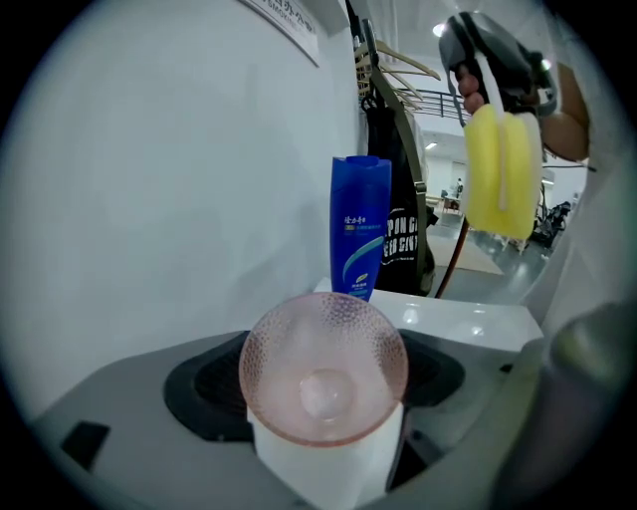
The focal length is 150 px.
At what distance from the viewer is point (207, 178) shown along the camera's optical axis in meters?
0.076

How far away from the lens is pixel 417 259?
0.350m

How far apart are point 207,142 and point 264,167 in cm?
5.4

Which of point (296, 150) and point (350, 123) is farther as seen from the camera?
point (350, 123)

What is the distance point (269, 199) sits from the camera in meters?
0.131

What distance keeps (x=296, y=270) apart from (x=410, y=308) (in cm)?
17.2

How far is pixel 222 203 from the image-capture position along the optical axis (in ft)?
0.296

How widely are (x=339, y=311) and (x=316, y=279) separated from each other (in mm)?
157

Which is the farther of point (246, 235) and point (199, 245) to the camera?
point (246, 235)

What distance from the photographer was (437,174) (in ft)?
10.793

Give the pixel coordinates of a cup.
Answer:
(323, 364)

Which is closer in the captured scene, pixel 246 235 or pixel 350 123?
pixel 246 235

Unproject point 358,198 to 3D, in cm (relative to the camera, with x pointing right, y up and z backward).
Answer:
(3.1, 4.5, -11.3)

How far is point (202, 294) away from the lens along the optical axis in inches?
3.27

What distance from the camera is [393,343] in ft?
0.254

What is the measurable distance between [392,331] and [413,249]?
330 millimetres

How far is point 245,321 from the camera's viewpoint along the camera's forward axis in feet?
0.389

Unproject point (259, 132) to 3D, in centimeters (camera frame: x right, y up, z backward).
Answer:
(-5.2, 10.6, -10.3)
